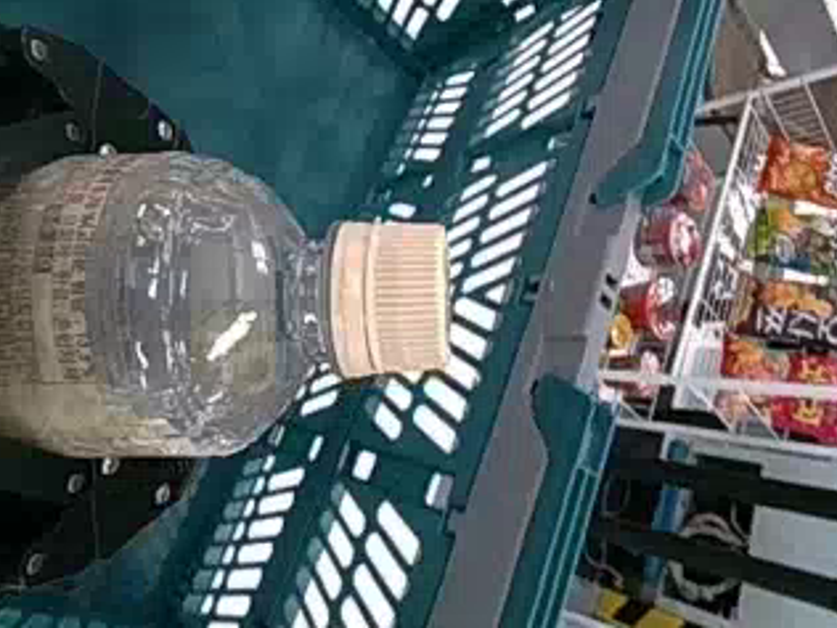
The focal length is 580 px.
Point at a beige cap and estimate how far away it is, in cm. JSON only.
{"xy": [388, 300], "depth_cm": 12.7}
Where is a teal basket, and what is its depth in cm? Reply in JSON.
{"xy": [395, 515], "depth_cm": 23.6}
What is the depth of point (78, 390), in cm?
12.3
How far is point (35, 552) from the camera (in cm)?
13.0
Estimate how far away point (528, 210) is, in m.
0.264
